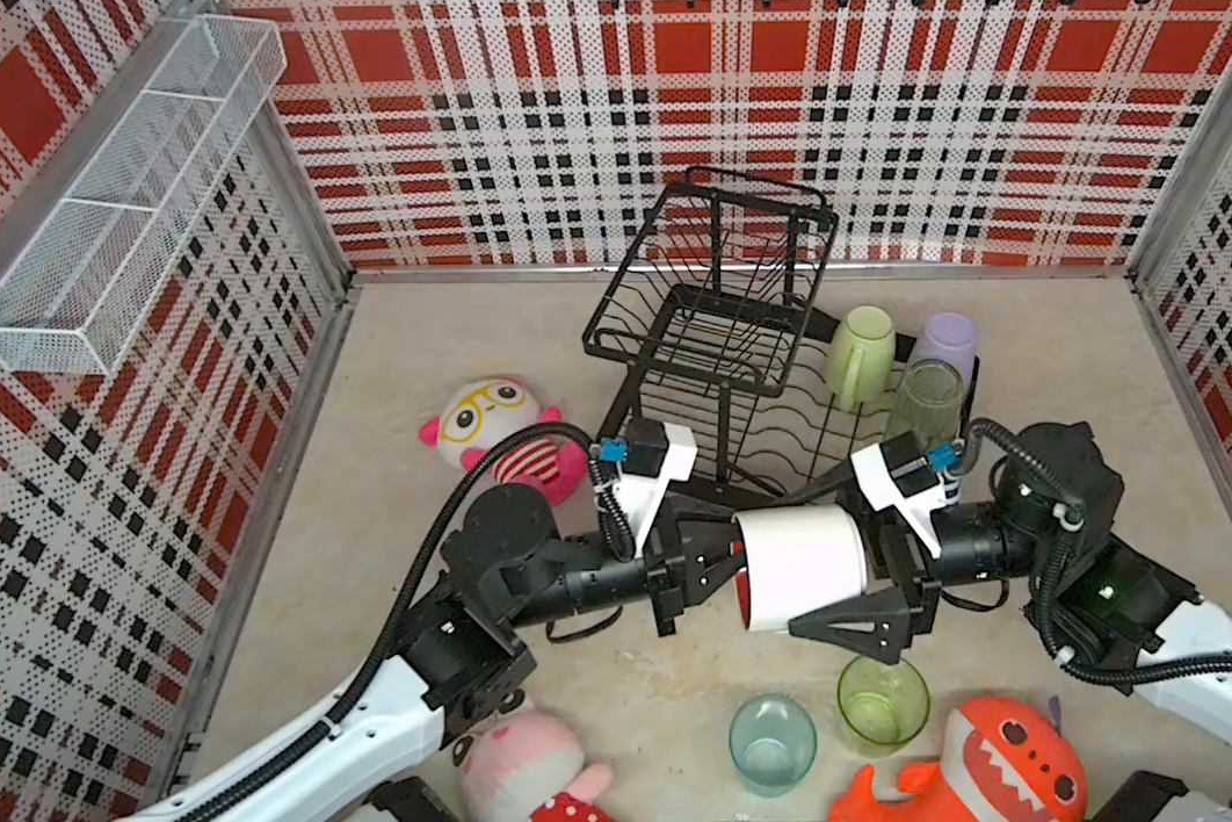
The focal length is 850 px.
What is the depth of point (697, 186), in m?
1.009
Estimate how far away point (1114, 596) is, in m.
0.557
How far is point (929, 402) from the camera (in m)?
0.914
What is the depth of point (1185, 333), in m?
1.177
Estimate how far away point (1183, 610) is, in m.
0.537
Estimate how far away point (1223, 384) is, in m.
1.094
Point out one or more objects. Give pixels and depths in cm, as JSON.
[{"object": "lavender plastic cup", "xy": [950, 334], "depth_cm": 96.2}]
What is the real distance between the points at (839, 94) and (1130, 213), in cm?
47.1
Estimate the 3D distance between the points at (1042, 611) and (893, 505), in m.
0.120
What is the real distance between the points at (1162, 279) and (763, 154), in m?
0.615
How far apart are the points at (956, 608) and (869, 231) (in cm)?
71.2
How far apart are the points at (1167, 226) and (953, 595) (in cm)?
77.2
